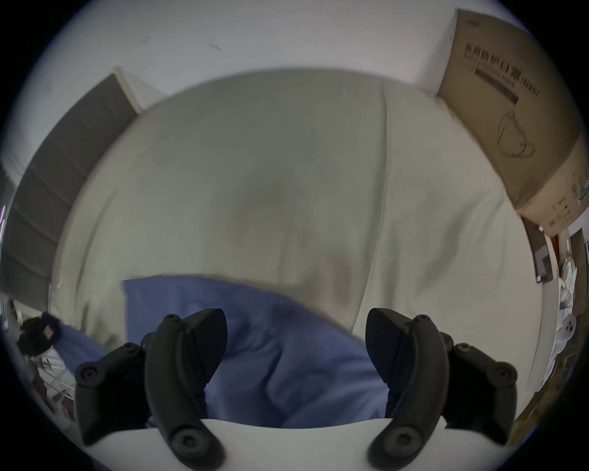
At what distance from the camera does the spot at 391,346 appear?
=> 7.0 centimetres
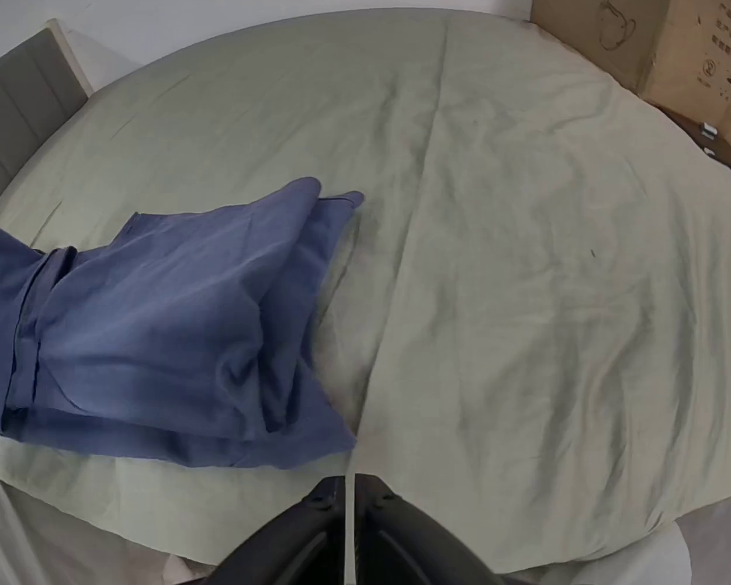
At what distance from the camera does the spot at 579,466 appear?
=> 13.2 centimetres
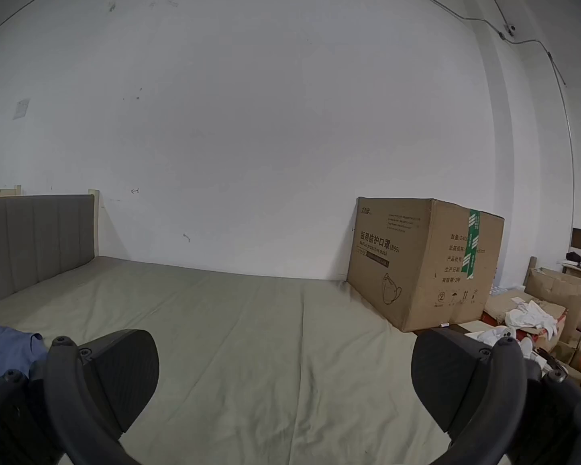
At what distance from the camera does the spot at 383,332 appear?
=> 72.9 centimetres
